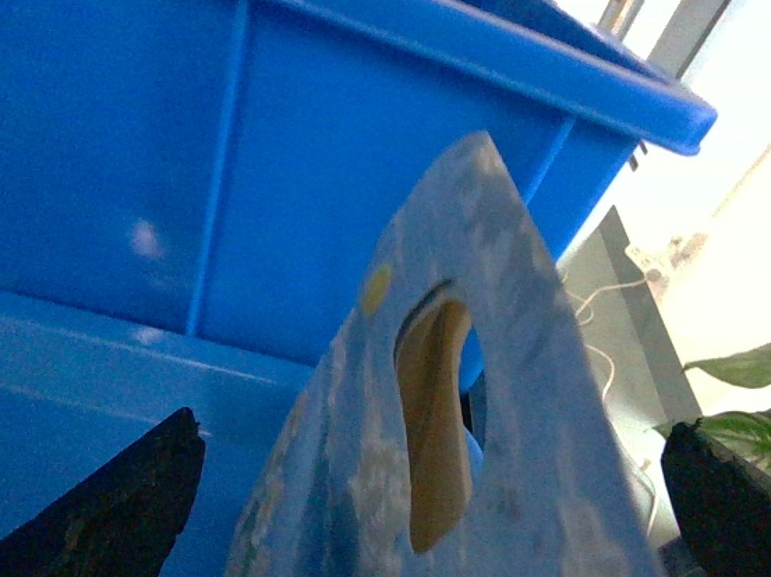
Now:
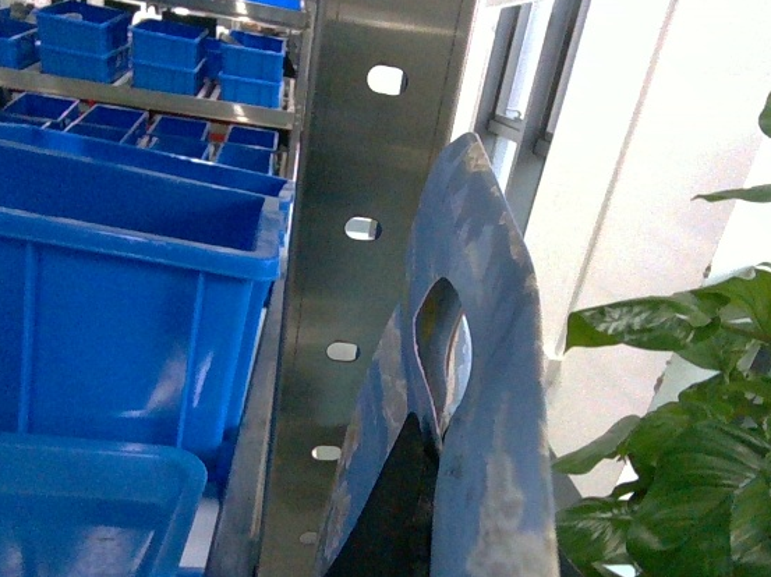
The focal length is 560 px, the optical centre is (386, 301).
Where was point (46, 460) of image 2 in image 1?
[232, 393]
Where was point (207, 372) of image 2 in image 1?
hidden
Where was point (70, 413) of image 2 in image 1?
[266, 320]
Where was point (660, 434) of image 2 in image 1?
out of view
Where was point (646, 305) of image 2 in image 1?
out of view
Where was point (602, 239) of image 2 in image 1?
out of view
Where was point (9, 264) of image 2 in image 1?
[195, 43]
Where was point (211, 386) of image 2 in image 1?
hidden
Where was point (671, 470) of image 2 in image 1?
out of view
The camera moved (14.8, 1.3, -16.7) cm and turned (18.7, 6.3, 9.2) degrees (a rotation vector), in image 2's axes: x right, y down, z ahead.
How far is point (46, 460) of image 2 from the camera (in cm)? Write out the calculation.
In image 1: (232, 393)
Lens distortion: small
With the camera's turn undone = (232, 393) rotated by (-18.7, -6.3, -9.2) degrees = (174, 641)
Disparity in y = 641 − 460 = 181 px
Pixels from centre = 641 − 301 = 340 px
Depth = (focal length × move down − pixels from centre × move ahead) ÷ disparity = (560 × 1.3 − 340 × (-16.7)) ÷ 181 = (728 − (-5678)) ÷ 181 = 6406 ÷ 181 = 35.4 cm
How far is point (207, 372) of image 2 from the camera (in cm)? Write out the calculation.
In image 1: hidden, so can't triangulate
Depth by eye ≈ 37.9 cm
